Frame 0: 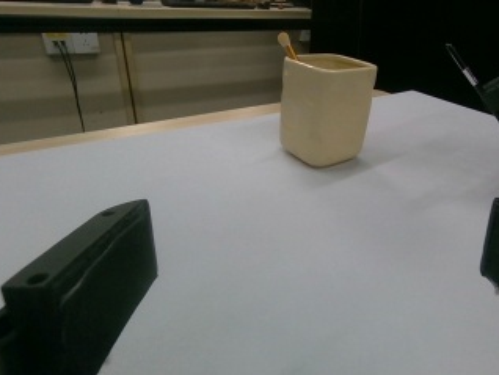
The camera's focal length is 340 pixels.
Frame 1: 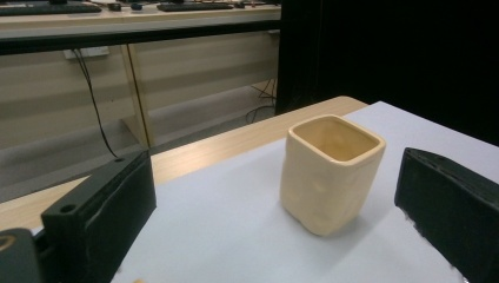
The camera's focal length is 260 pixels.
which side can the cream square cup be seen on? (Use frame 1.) right
